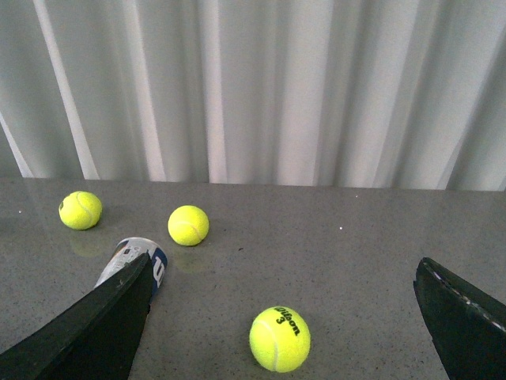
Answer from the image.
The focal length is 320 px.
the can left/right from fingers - Left 17 cm
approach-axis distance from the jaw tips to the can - 25 cm
